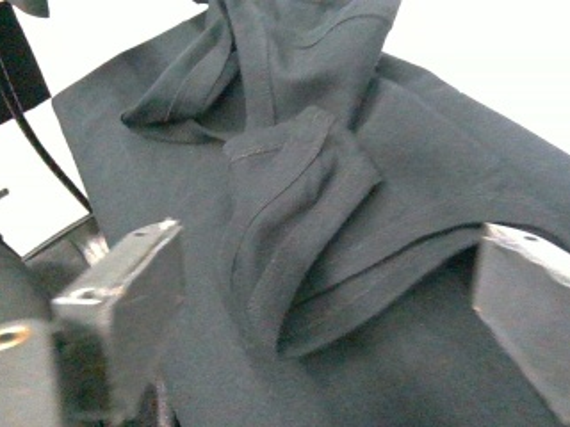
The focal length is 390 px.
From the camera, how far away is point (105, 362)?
2.59 inches

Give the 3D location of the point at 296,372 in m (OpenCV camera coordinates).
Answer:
(0.005, 0.069, 0.165)

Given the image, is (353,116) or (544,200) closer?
(544,200)

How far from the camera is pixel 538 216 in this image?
4.96 inches

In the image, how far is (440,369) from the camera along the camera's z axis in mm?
152

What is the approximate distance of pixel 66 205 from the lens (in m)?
1.115

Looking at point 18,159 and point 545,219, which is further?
point 18,159

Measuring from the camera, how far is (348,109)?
0.184 m

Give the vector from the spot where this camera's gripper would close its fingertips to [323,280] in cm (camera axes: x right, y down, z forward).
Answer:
(0.7, 2.1, 6.0)

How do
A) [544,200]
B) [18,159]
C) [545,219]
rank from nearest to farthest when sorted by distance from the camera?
1. [545,219]
2. [544,200]
3. [18,159]

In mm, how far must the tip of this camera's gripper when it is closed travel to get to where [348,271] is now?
63

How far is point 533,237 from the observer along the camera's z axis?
0.089 metres

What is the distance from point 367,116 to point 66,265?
0.311m

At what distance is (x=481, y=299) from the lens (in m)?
0.096

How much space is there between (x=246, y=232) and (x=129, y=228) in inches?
3.70

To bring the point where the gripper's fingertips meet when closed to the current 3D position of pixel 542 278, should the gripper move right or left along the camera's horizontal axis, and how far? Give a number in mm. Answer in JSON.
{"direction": "right", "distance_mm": 40}

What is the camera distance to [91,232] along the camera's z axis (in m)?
0.391

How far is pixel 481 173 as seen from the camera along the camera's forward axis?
0.152m

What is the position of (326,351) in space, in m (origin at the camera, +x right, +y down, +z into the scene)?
(0.018, 0.060, 0.166)

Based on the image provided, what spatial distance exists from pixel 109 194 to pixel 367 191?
0.161 metres

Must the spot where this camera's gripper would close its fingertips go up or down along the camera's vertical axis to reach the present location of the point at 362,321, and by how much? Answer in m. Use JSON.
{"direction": "down", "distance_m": 0.035}

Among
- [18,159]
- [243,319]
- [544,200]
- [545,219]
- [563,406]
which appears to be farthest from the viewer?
[18,159]

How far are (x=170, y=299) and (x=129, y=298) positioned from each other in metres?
0.020

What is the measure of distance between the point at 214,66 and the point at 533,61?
184 mm

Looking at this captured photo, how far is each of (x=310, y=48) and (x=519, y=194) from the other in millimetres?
116

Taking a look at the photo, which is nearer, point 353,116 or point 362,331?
point 362,331

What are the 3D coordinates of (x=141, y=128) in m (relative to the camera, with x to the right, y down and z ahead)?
(-0.093, -0.055, 0.253)
